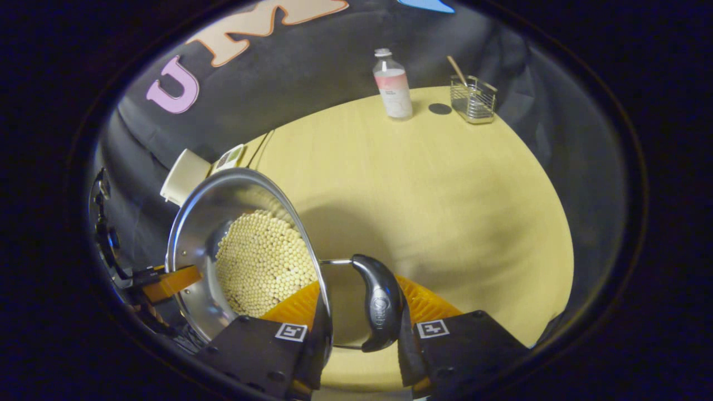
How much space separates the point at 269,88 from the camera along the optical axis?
35.5 centimetres

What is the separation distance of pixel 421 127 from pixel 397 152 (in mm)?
83

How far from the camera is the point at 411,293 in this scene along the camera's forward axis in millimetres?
103

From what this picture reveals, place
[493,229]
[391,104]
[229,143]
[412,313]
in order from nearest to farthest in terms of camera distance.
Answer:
[412,313] → [493,229] → [391,104] → [229,143]

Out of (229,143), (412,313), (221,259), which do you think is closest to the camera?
(412,313)

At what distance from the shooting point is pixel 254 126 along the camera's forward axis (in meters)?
0.469

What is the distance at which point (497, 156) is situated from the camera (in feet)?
0.680

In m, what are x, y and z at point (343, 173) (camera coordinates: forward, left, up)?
(0.270, 0.021, 0.055)

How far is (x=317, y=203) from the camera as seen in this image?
10.12 inches

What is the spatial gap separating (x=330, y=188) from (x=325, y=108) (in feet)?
1.163

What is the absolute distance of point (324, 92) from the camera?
40.4cm

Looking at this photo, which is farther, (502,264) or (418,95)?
(418,95)

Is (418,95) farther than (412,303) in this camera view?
Yes

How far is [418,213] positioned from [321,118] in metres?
0.340

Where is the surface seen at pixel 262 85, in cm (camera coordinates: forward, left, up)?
(33.8, 26.8, 38.0)

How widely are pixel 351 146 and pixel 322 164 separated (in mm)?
61

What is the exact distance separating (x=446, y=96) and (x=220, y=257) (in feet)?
1.917

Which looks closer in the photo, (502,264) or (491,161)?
(502,264)

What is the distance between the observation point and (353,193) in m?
0.248

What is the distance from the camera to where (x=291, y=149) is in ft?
1.141

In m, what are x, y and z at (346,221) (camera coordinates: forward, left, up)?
(0.230, 0.014, -0.024)

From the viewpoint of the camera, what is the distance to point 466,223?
183 millimetres

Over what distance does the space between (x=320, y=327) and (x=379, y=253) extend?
0.135 metres
